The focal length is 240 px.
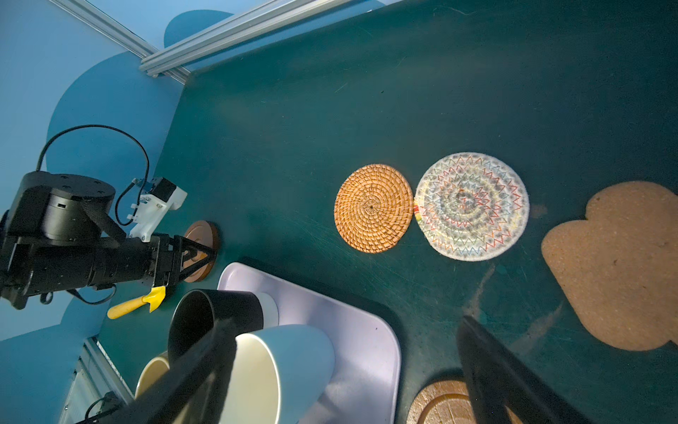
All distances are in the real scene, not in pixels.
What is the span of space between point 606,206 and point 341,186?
259 millimetres

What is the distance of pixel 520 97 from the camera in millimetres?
251

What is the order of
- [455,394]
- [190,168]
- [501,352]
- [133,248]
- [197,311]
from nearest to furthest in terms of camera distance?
[501,352], [455,394], [197,311], [133,248], [190,168]

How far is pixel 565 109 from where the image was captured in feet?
0.75

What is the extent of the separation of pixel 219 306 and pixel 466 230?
274 mm

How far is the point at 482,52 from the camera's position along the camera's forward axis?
28.2 cm

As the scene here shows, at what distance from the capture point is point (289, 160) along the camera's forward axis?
0.40 m

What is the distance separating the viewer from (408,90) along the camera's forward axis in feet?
1.05

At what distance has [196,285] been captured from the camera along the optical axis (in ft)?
1.46

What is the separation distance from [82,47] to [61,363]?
710 mm

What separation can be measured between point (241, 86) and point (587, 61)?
0.56 m

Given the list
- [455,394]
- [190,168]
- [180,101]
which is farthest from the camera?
[180,101]

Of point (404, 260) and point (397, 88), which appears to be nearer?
point (404, 260)

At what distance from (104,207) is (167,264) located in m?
0.11

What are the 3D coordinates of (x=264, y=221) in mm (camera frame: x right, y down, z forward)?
(-126, 40, 395)

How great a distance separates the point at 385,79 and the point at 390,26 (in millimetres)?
87

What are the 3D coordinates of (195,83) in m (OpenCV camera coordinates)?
(-0.406, -0.294, 0.666)

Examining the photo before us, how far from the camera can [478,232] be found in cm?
23.4

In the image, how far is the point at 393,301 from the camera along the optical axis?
0.26 metres

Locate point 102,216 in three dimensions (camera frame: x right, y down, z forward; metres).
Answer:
(-0.275, 0.023, 0.274)

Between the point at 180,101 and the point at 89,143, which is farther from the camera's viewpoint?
the point at 180,101

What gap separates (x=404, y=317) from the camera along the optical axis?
10.02 inches

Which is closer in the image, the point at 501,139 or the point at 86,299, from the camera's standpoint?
the point at 501,139
